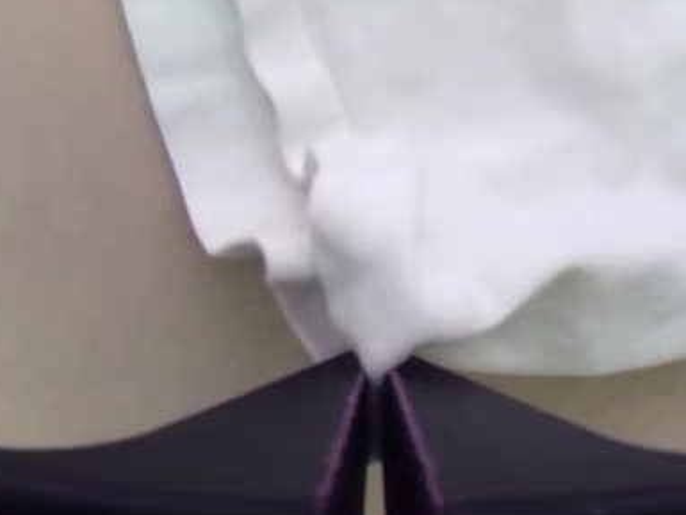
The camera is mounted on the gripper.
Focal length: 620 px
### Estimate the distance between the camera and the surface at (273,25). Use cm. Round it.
14 centimeters

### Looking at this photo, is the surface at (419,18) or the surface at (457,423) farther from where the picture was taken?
the surface at (419,18)

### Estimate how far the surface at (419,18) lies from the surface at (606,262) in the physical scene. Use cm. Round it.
8 centimeters

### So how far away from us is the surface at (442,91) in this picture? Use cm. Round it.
15 centimeters

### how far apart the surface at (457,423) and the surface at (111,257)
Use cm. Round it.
12 centimeters

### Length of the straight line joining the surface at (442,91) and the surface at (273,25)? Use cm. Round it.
5 centimeters

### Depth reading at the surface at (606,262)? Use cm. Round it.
15 centimeters

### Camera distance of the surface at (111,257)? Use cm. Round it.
16 centimeters

